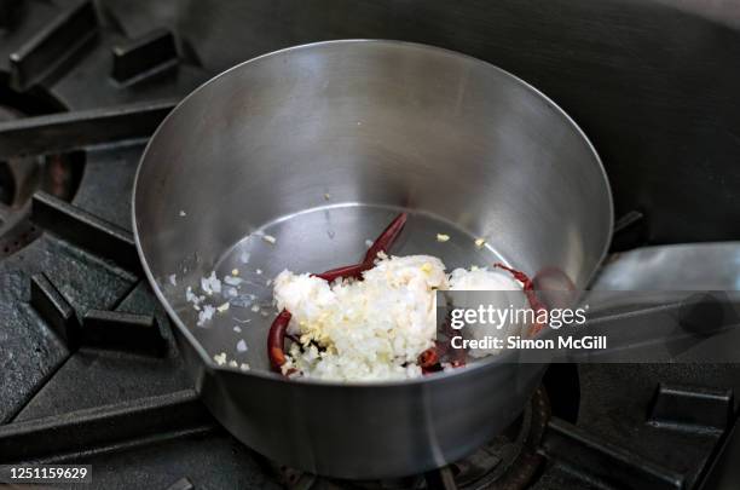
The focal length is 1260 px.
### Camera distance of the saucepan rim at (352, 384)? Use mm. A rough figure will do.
448 millimeters

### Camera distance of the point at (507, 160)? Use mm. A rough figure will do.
612 millimeters

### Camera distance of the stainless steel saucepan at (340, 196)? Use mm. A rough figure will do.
650 millimeters

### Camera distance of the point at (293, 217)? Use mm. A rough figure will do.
646 millimeters

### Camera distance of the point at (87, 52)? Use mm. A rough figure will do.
695 millimeters

